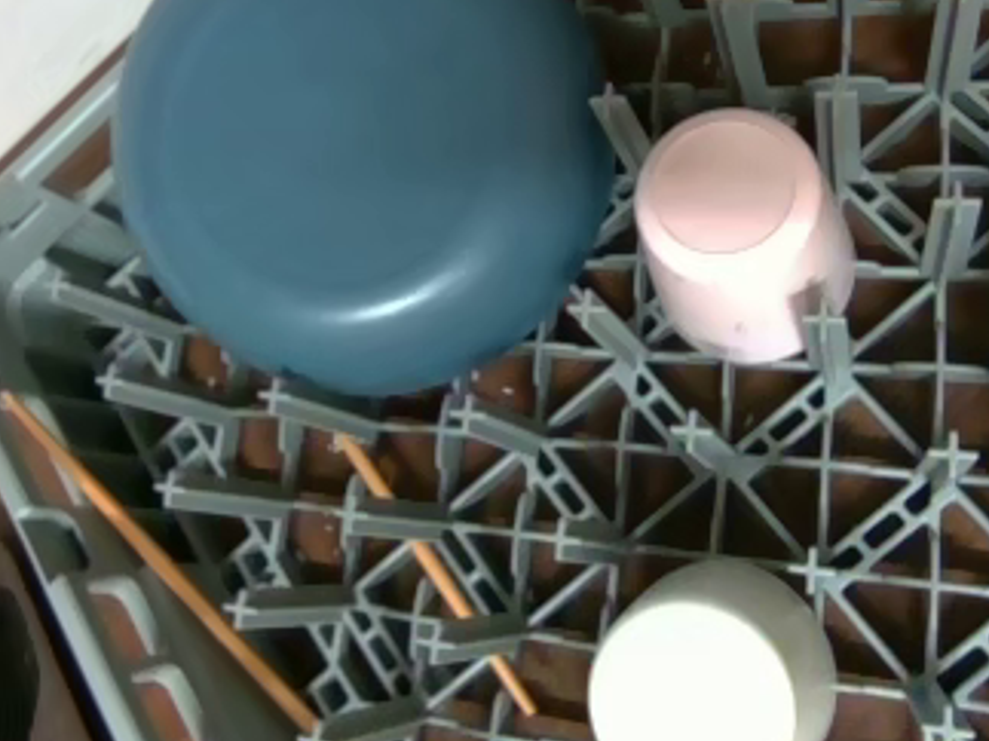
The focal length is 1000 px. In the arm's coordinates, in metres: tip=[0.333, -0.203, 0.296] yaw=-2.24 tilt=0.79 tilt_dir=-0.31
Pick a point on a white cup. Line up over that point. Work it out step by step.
White cup: at (714, 662)
Going straight down, the gripper lands at: (748, 631)
Error right in the image ≈ -0.010 m
Error up in the image ≈ -0.008 m
Image right, in the arm's axes = (cos(yaw), sin(yaw)) = (cos(-2.24), sin(-2.24)) = (-0.620, -0.784)
Image up, in the arm's axes = (-sin(yaw), cos(yaw)) = (0.784, -0.620)
Move = error right * image right + error up * image up = -0.010 * (-0.620, -0.784) + (-0.008) * (0.784, -0.620) = (0.000, 0.013) m
Target = tip + move = (0.333, -0.203) + (0.000, 0.013) = (0.333, -0.190) m
Length of the move = sqrt(0.000^2 + 0.013^2) = 0.013 m
Lined up before the move (within 0.02 m)? 0.013 < 0.02, so yes
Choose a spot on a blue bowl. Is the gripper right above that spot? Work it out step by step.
Blue bowl: at (362, 151)
Going straight down, the gripper lands at: (748, 631)
Error right in the image ≈ -0.122 m
Error up in the image ≈ 0.161 m
Image right, in the arm's axes = (cos(yaw), sin(yaw)) = (cos(-2.24), sin(-2.24)) = (-0.620, -0.784)
Image up, in the arm's axes = (-sin(yaw), cos(yaw)) = (0.784, -0.620)
Move = error right * image right + error up * image up = -0.122 * (-0.620, -0.784) + 0.161 * (0.784, -0.620) = (0.202, -0.004) m
Target = tip + move = (0.333, -0.203) + (0.202, -0.004) = (0.535, -0.207) m
Length of the move = sqrt(0.202^2 + (-0.004)^2) = 0.202 m
Lined up (within 0.02 m)? 0.202 >= 0.02, so no
